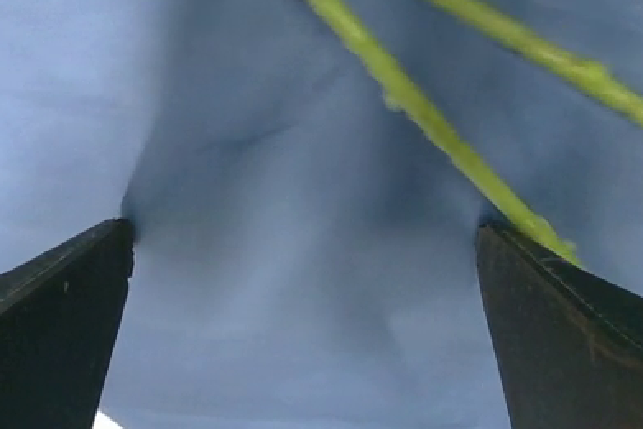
Question: gripper has to go left to reach the blue wrapping paper sheet at (107, 59)?
(1) No (2) Yes
Answer: 2

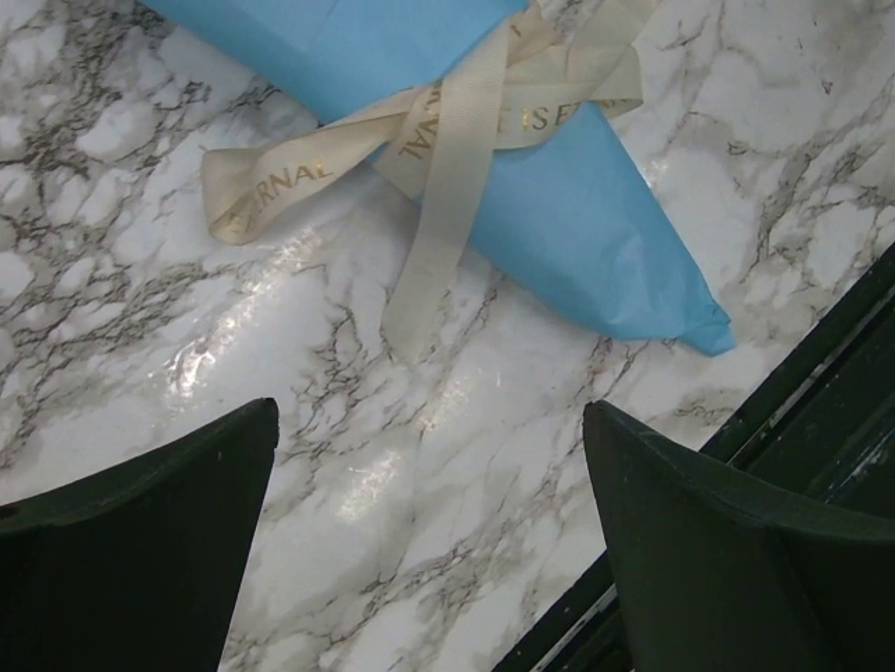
Question: gripper has to go left to reach the beige ribbon at (520, 84)?
(1) No (2) Yes
Answer: 1

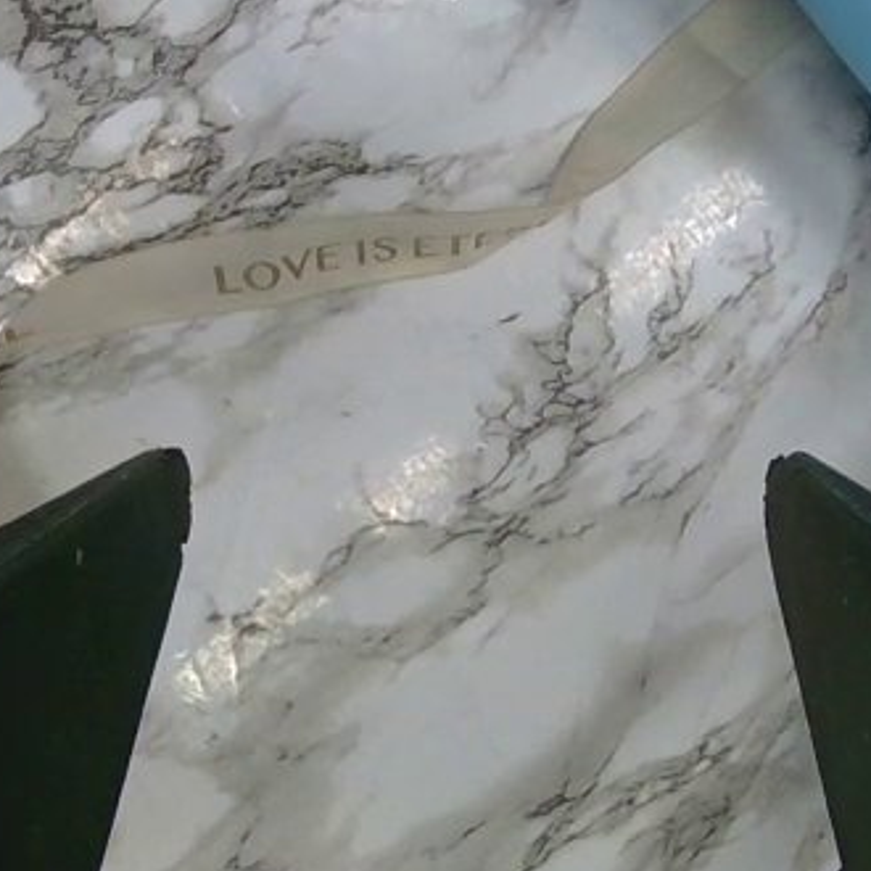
Question: gripper has to go left to reach the beige printed ribbon at (259, 267)?
(1) Yes (2) No
Answer: 1

